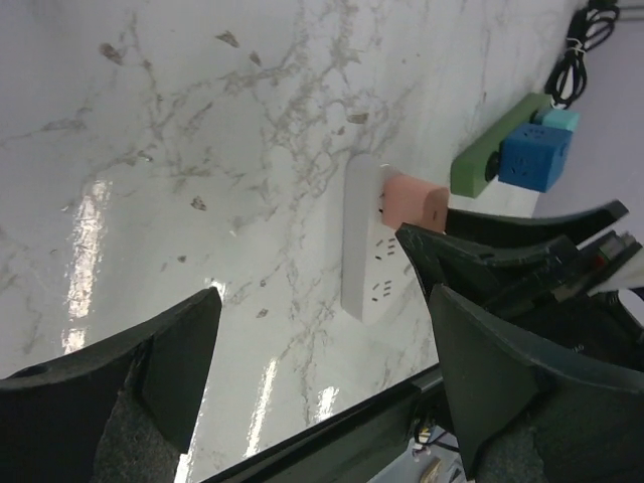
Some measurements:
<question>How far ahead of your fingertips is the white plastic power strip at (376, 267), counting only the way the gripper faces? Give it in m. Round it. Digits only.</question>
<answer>0.12</answer>
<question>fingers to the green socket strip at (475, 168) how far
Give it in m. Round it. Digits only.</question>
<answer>0.35</answer>
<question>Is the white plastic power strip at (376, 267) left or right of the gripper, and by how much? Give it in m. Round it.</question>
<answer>right: 0.04</answer>
